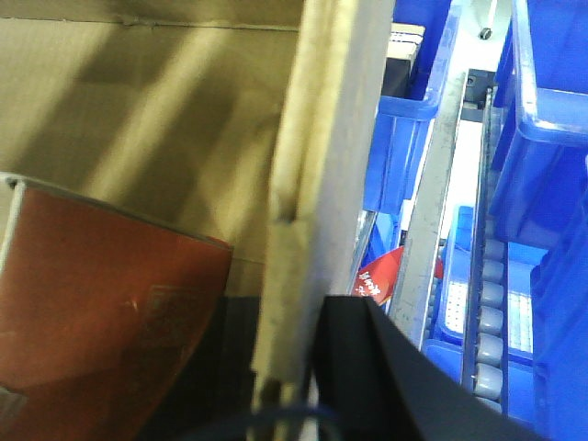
Say which is nearer to the lens: point <270, 423> or point <7, 386>.
point <270, 423>
Say which is nearer to the lens: point <99, 86> or point <55, 209>.
point <55, 209>
Say which is nearer to the lens: point <547, 62> or point <263, 231>.
point <263, 231>
What's the camera depth reading for point <94, 383> in centimetres? Leave out the unit.
16.5
Quick check: how far is point <270, 423> from point <263, 231> in centimetres? Leave out the unit.
20.2
Calculate the distance from point <99, 86> to point <7, 386>. (Unit: centimetres) Leave out the unit.
23.4
